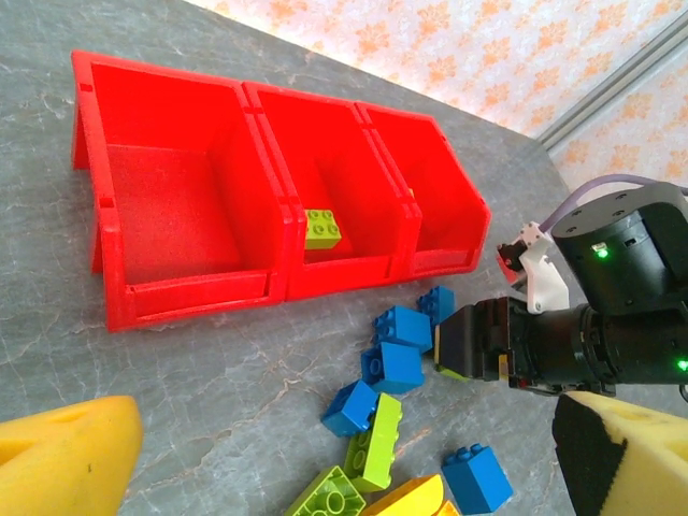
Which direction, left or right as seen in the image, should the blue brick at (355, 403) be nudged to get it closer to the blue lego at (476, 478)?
right

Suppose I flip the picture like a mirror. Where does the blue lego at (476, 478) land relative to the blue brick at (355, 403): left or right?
left

